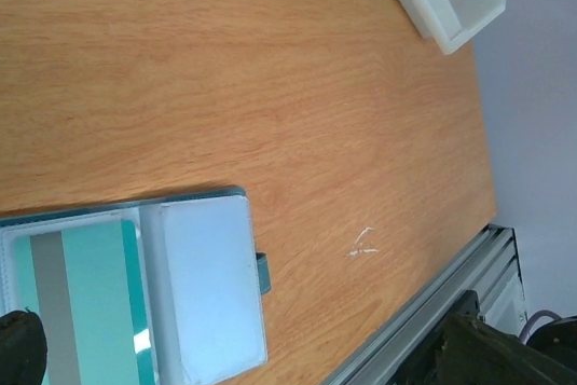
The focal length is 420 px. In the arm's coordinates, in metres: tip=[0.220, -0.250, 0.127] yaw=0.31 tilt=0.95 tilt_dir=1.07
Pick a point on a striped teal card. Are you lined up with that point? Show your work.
Striped teal card: pixel (80, 272)
Going straight down, the gripper lands at: (55, 294)
Gap right in the image ≈ 0.010 m
Gap up in the image ≈ 0.009 m
Image right, in the arm's axes = (cos(yaw), sin(yaw)) = (cos(0.31), sin(0.31)) = (0.952, 0.305)
Image up, in the arm's axes = (-sin(yaw), cos(yaw)) = (-0.305, 0.952)
Move = gap right × image right + gap up × image up = 0.010 × (0.952, 0.305) + 0.009 × (-0.305, 0.952) = (0.007, 0.012) m
New position = tip + move = (0.220, -0.250) + (0.007, 0.012) = (0.227, -0.238) m
Length of the move = √(0.007² + 0.012²) = 0.014 m
Lined up (within 0.02 m)? 0.014 < 0.02, so yes
